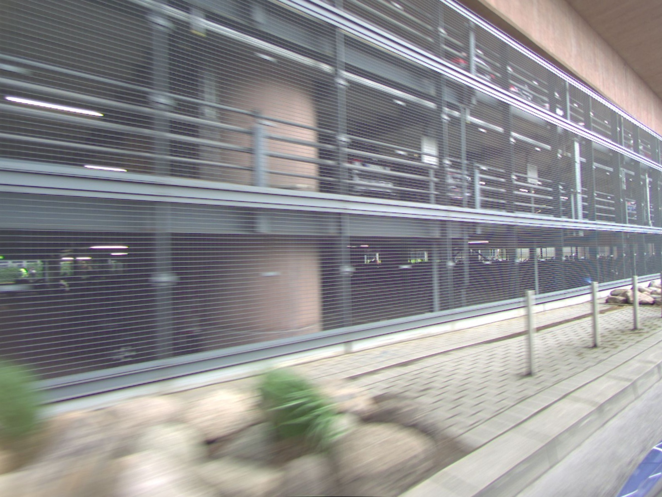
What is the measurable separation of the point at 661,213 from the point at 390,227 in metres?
16.1

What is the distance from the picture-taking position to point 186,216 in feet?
14.7

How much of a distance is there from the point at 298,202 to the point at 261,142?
0.86 m

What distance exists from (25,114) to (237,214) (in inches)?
89.9

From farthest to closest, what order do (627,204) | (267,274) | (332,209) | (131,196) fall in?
(627,204)
(267,274)
(332,209)
(131,196)

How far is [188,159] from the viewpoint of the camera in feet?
15.6

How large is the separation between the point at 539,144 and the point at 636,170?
742 cm

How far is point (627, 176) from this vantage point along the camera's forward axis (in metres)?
14.0

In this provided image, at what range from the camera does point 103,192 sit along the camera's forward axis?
390 cm

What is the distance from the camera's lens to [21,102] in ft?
11.7

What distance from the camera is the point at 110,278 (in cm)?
392

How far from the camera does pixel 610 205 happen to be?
12879 mm

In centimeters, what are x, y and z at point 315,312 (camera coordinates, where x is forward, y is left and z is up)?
(1261, 49, -187)

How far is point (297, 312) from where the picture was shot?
12.7 meters

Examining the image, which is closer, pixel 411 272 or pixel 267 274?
pixel 267 274

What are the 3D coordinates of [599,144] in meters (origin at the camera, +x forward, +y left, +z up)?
(12.50, -8.26, 3.07)

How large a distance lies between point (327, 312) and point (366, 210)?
22.5 ft

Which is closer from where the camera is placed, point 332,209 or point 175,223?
point 175,223

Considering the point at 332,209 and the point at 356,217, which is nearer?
the point at 332,209

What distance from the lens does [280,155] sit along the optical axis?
18.1 feet

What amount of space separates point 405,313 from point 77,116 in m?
9.68

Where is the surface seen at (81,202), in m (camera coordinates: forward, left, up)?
(4.12, 2.48, 0.44)

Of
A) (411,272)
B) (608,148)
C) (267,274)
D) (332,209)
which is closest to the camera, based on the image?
(332,209)
